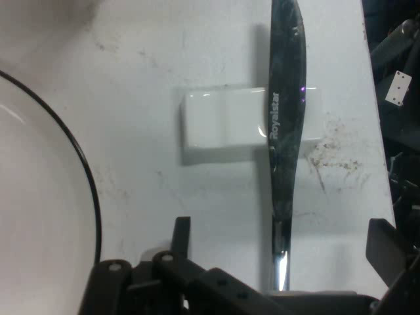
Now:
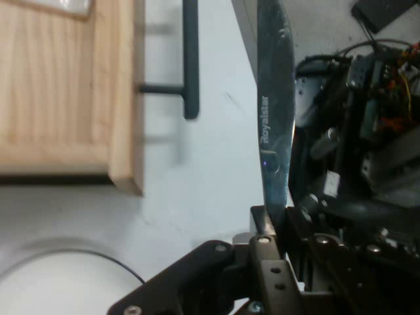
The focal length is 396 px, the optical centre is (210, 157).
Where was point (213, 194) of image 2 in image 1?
[227, 17]
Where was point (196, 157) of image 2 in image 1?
out of view
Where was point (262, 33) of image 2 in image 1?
moved
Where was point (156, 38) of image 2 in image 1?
out of view
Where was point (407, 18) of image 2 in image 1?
out of view
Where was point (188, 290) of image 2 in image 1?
on the gripper
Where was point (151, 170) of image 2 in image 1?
out of view
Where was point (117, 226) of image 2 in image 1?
[48, 44]
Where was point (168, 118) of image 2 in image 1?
out of view
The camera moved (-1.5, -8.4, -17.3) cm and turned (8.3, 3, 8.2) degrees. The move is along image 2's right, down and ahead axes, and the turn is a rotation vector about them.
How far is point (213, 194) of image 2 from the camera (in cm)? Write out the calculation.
Match in image 1: (227, 17)
Lens distortion: small
With the camera's turn undone = (227, 17) rotated by (-8.3, -3, -8.2) degrees = (191, 79)
Shift in y = 79 - 194 = -115 px
Pixels from centre = 79 - 157 = -78 px
Depth = (focal length × move down - pixels from centre × move ahead) / shift = (396 × (-8.4) - (-78) × (-17.3)) / (-115) = (-3326.4 - 1349.4) / (-115) = -4675.8 / (-115) = 40.7 cm
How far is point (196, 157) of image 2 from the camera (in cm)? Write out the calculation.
Match in image 1: out of view, so can't triangulate
Estimated depth ≈ 41.6 cm
